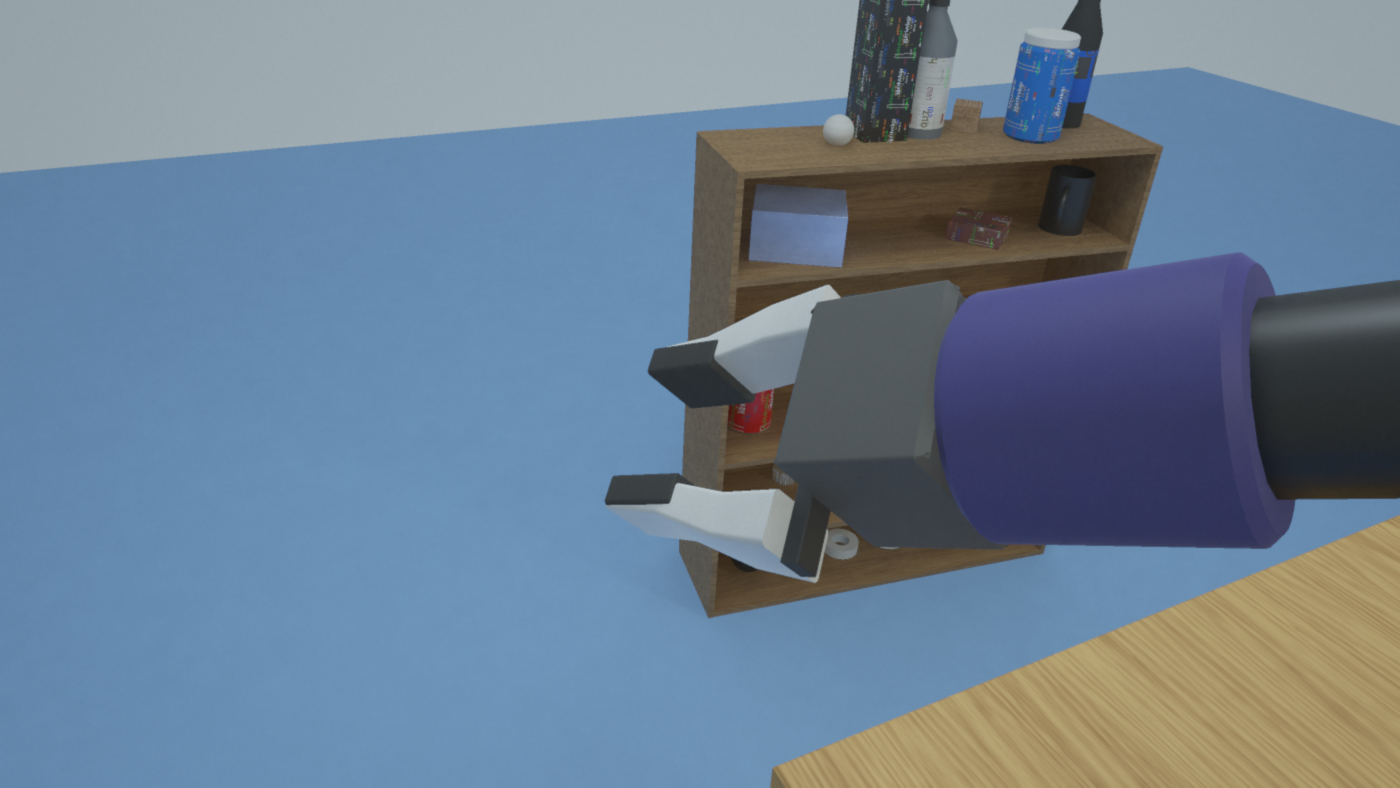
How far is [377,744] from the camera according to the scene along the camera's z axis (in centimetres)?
141.3

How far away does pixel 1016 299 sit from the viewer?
9.17 inches

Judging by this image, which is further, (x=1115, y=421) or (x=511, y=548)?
(x=511, y=548)

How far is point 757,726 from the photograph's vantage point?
57.89 inches

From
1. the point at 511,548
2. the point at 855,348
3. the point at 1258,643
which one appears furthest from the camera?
the point at 511,548

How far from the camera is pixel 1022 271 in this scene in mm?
1711

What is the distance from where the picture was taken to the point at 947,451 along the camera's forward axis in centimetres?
22.9

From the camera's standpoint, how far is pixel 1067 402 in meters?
0.210

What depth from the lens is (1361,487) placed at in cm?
19.5

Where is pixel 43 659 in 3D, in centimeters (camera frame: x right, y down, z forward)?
(-102.7, 41.5, 152.1)

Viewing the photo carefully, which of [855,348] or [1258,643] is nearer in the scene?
[855,348]

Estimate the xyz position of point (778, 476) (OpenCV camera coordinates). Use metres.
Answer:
(0.139, 0.146, 1.720)

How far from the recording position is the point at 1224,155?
416.1cm

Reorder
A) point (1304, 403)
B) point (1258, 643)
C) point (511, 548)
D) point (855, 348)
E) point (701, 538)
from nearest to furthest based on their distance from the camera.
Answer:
point (1304, 403)
point (855, 348)
point (701, 538)
point (1258, 643)
point (511, 548)

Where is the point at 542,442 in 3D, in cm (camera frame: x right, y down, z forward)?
(-33.9, 10.4, 209.1)

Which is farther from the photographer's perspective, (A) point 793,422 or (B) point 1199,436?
(A) point 793,422

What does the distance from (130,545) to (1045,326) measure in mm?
1913

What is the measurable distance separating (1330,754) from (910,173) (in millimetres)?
1145

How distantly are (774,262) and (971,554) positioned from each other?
0.761 metres

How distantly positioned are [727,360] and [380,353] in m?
2.221

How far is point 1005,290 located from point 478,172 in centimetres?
351.9

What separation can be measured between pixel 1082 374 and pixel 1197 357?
0.023 meters

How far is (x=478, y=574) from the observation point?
5.673 ft
